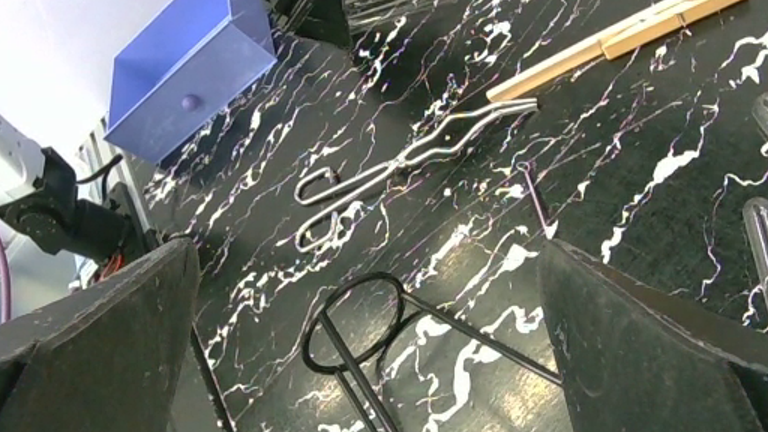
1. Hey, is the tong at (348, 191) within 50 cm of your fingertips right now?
yes
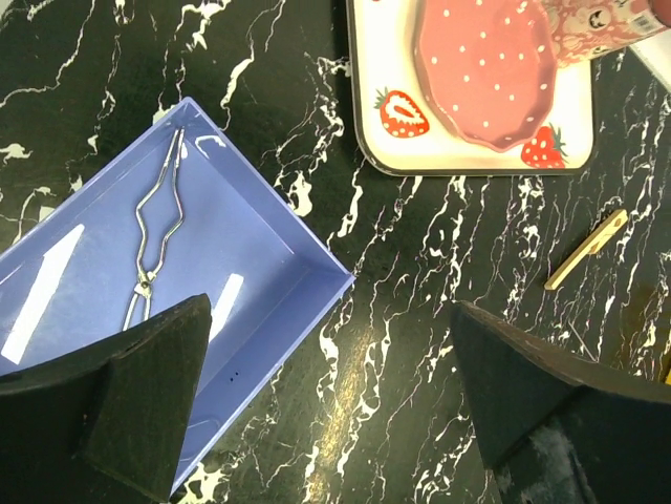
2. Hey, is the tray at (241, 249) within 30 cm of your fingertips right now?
yes
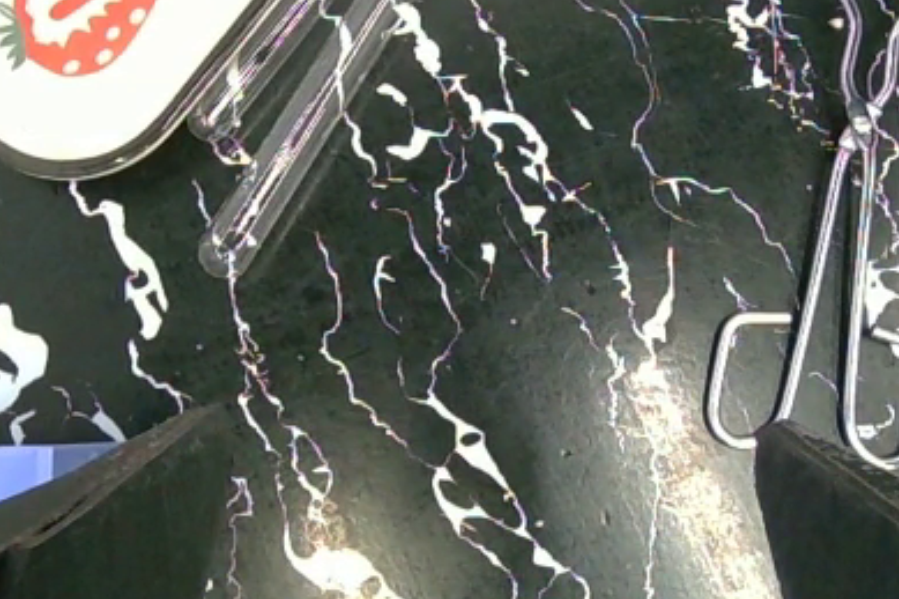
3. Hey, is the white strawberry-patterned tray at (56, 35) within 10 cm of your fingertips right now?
no
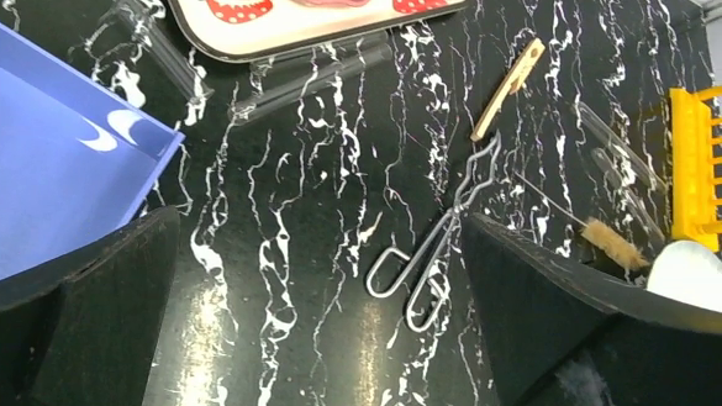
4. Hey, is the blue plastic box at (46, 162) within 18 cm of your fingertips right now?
no
